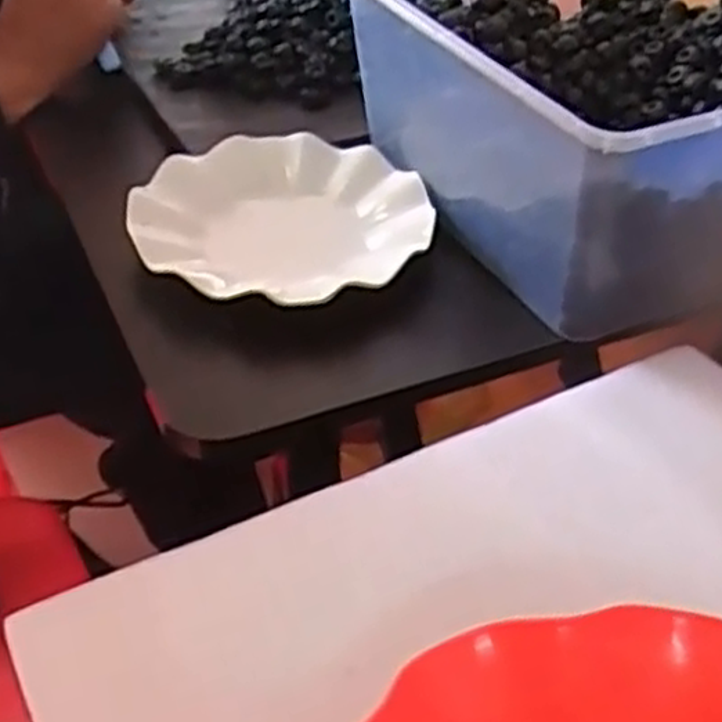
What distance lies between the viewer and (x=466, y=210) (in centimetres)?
63.8

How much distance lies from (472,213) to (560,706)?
366 millimetres

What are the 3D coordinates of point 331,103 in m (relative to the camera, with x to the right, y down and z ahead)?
(-0.023, -0.199, 0.773)

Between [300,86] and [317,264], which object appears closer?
[317,264]

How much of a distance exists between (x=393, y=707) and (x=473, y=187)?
388mm

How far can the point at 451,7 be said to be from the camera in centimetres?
66.8

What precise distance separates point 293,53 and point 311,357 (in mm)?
325

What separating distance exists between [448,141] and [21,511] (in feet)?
1.528

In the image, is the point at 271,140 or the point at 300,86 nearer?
the point at 271,140

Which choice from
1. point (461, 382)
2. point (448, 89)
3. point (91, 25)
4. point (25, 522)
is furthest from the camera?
point (25, 522)

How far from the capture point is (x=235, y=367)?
1.960 feet

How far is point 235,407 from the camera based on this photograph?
60.7cm

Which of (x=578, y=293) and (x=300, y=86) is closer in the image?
(x=578, y=293)

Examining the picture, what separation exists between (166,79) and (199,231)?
0.218 metres

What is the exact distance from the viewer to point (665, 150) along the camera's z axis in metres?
0.488

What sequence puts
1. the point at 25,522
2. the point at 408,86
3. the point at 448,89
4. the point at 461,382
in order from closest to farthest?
1. the point at 461,382
2. the point at 448,89
3. the point at 408,86
4. the point at 25,522

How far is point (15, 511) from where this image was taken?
0.845 meters

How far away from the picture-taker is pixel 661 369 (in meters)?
0.540

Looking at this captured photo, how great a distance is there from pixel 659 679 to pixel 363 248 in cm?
36.0

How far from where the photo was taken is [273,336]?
57.7 cm

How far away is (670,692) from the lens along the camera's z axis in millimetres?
333

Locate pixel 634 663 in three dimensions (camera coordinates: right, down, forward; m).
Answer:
(0.093, 0.103, 0.335)

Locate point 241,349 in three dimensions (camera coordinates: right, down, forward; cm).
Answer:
(-6.9, -0.7, 58.8)
